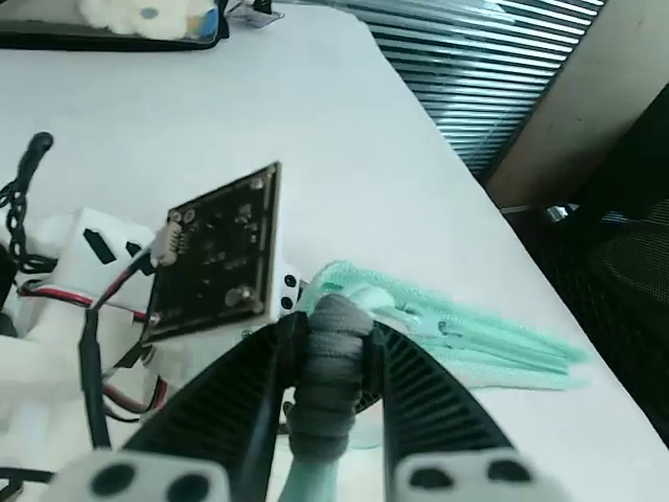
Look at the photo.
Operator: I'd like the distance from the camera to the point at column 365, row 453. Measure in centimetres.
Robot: 34.7
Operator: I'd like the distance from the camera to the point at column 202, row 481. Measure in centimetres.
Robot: 7.2
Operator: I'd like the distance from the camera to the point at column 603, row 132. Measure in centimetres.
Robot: 123.5
